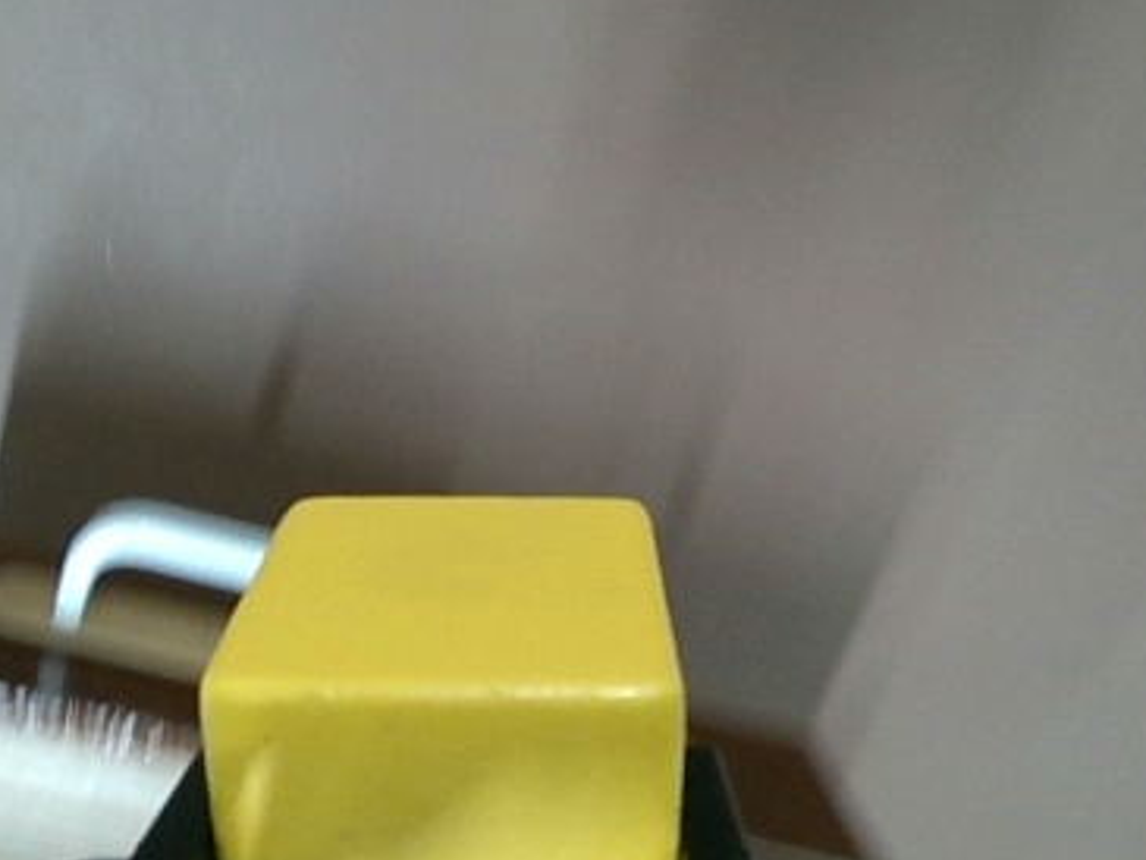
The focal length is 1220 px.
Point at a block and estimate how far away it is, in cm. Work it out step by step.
Pixel: (447, 767)
Edges: (208, 783), (682, 783)
Apparent size = 682 - 208 = 474 px
Real size ≈ 5.5 cm
Distance from the camera = focal length × real size / apparent size = 1220 × 5.5 / 474 = 14.2 cm
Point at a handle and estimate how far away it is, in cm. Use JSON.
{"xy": [158, 547], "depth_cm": 32.3}
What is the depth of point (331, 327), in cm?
46.8
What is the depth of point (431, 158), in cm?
45.1
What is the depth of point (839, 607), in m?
0.528
